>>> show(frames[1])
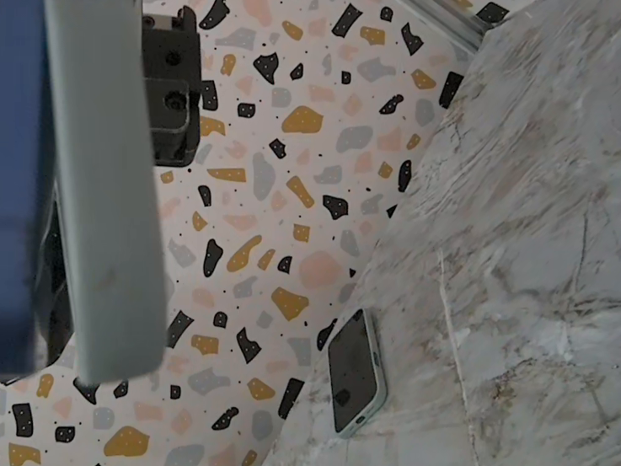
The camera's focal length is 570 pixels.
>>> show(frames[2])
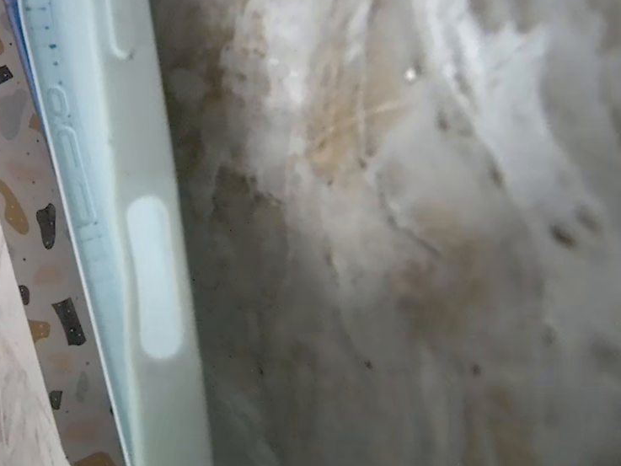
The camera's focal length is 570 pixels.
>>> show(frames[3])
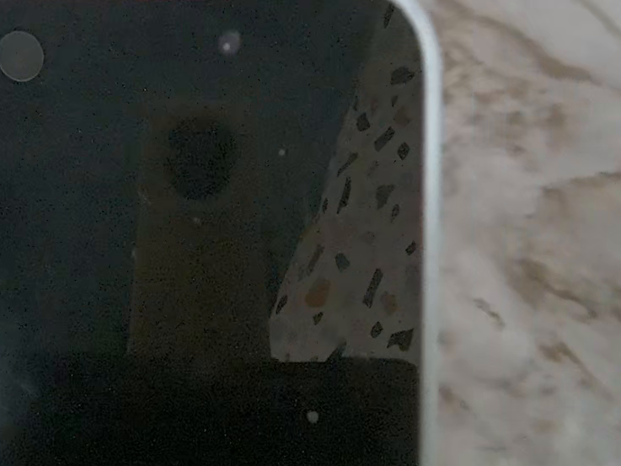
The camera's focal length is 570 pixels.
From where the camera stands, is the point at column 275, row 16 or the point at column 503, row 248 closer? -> the point at column 275, row 16
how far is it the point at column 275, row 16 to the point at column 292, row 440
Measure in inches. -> approximately 2.3 inches
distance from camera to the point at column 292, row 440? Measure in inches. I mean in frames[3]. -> approximately 3.4 inches
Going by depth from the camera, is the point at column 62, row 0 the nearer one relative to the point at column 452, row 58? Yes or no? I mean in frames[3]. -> yes
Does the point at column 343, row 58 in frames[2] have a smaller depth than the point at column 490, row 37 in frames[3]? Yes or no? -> yes
